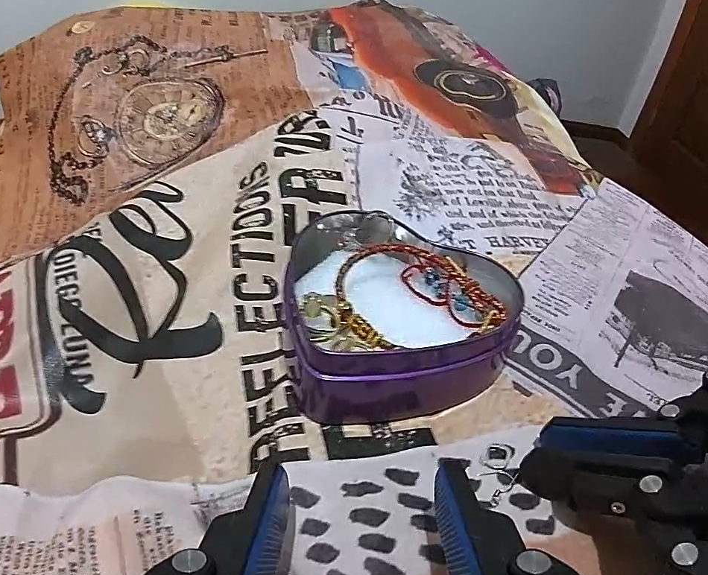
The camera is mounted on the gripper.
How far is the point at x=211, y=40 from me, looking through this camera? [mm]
The point at x=211, y=40 sits about 526 mm away.

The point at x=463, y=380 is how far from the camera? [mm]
It's roughly 165 mm from the lens.

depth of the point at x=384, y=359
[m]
The camera is 0.146 m from the point at x=384, y=359.

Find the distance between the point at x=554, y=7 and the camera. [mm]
Roughly 1410 mm.

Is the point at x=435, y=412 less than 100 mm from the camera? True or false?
False.

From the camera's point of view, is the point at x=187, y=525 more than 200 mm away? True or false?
False.

